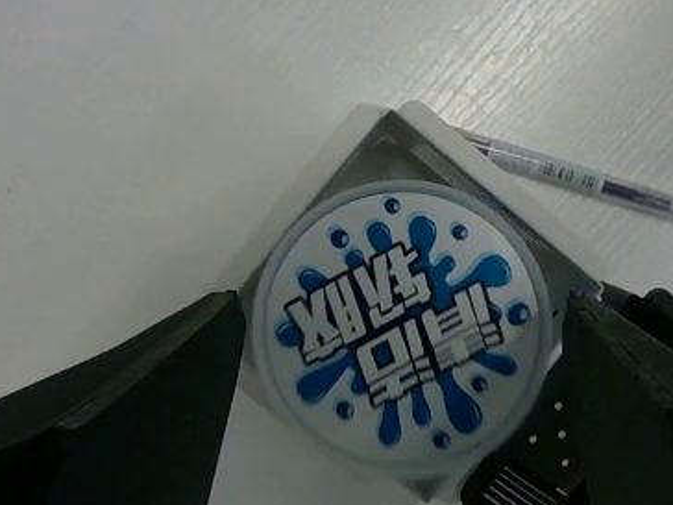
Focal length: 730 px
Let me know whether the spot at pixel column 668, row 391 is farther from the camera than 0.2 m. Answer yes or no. no
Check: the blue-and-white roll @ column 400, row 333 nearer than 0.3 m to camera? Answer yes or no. yes
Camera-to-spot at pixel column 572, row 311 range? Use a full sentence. Relative to the camera, the spot at pixel column 572, row 311 sits at a depth of 0.140 m.
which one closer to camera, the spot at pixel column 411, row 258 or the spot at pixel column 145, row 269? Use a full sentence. Between the spot at pixel column 411, row 258 and the spot at pixel column 145, row 269, the one closer to the camera is the spot at pixel column 411, row 258.
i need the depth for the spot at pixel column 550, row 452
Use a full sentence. From the viewpoint of this photo, the spot at pixel column 550, row 452 is 0.291 m away.
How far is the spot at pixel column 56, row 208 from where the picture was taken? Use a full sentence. The spot at pixel column 56, row 208 is at a depth of 0.294 m.
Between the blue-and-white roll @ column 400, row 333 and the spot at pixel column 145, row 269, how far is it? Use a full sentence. distance from the spot at pixel column 145, row 269 to the blue-and-white roll @ column 400, row 333 is roughly 0.170 m
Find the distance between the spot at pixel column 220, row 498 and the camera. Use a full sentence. The photo places the spot at pixel column 220, row 498 at a depth of 0.303 m.
